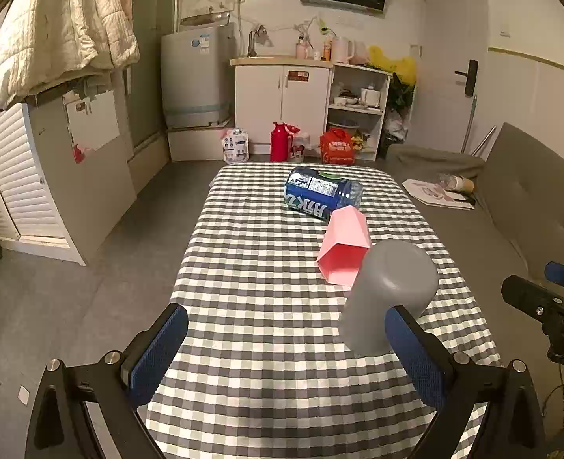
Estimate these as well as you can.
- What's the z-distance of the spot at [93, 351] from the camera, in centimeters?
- 59.6 cm
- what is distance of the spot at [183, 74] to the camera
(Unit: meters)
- 1.409 m
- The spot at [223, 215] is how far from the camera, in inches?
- 14.9 in
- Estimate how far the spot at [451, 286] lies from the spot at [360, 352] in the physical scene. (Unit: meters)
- 0.180 m
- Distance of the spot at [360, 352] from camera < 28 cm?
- yes
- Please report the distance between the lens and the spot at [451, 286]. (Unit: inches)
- 10.7 in
